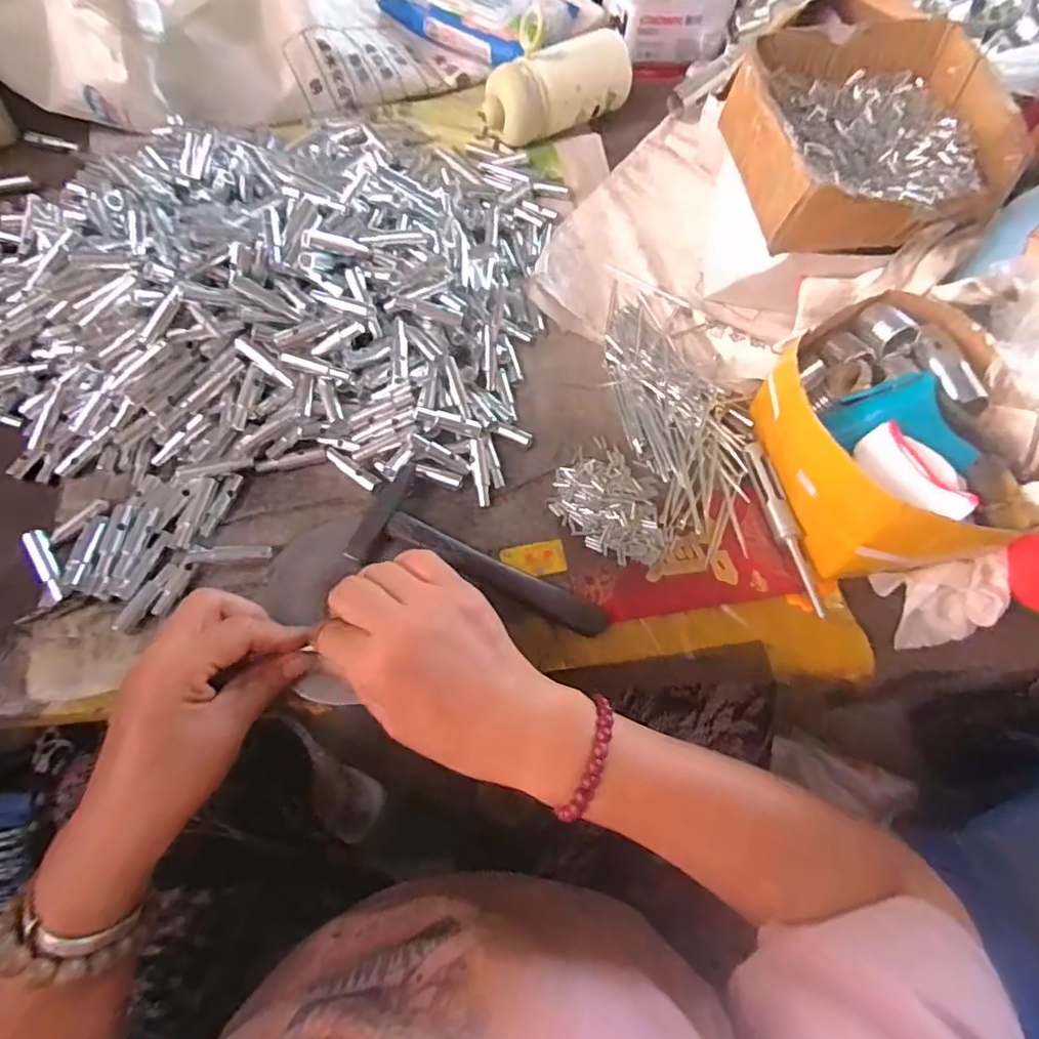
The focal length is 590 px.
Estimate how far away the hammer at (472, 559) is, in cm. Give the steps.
Edges: (345, 546), (609, 620)
True size across the line of sight ≈ 18.6 cm
Size in pixels = √((609 - 345)² + (620 - 546)²) = 274 px
Depth = focal length × true size / size in pixels = 590 × 18.6 / 274 = 40.1 cm
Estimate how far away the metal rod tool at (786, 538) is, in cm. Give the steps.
Edges: (746, 444), (824, 618)
True size across the line of sight ≈ 13.6 cm
Size in pixels = √((824 - 746)² + (618 - 444)²) = 191 px
Depth = focal length × true size / size in pixels = 590 × 13.6 / 191 = 42.0 cm
